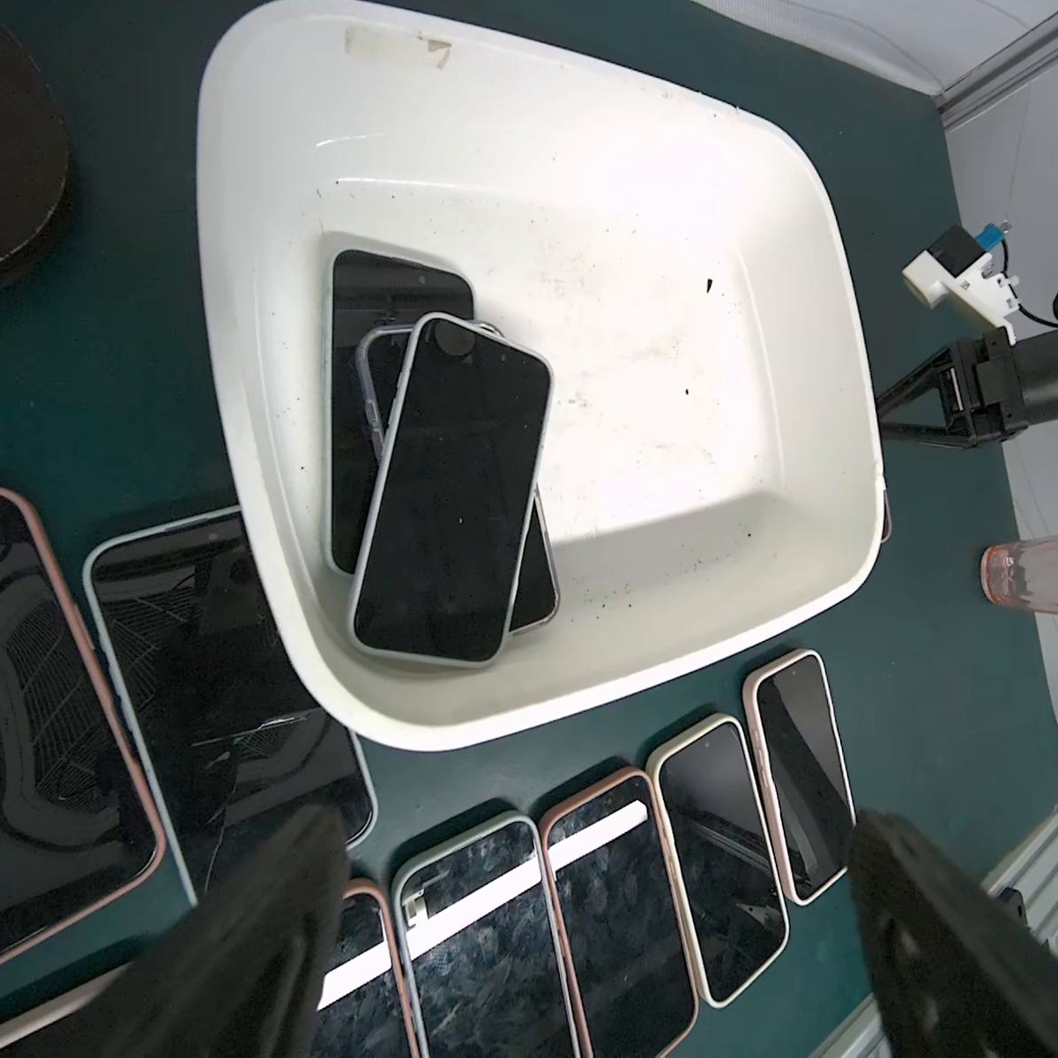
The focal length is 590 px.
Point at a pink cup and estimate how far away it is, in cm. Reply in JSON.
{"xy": [1043, 577], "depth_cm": 53.4}
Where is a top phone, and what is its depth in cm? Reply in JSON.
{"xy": [449, 495], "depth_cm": 26.4}
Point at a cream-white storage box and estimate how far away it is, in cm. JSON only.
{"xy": [677, 229], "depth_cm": 40.3}
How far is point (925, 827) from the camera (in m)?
0.491
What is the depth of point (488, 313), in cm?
32.2
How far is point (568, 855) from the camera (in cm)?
31.2
